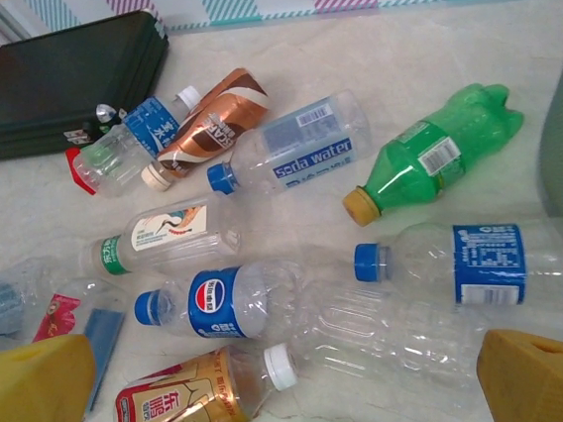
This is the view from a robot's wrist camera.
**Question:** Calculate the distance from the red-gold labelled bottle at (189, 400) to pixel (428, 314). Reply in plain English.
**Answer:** Looks like 17.0 cm.

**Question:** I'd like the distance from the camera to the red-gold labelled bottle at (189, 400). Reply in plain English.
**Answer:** Its depth is about 26.4 cm.

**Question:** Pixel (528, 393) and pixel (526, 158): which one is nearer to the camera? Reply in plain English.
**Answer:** Pixel (528, 393) is in front.

